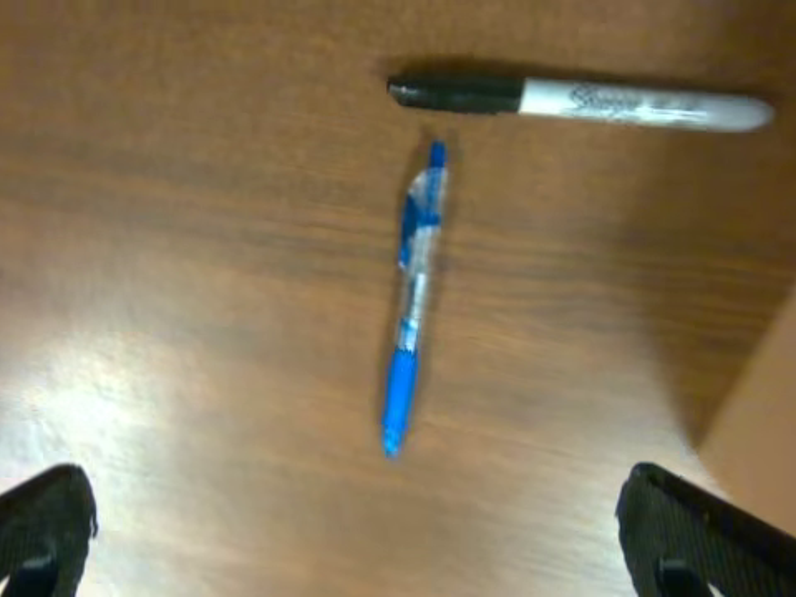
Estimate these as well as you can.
Robot self-check: advance 10 centimetres in gripper direction; still short of the blue pen near x=408, y=332? Yes or no?
Yes.
How far to the left or right of where the gripper is pointing is the blue pen near x=408, y=332, in centimeters? Round it. Write numbers in words.
Right by two centimetres.
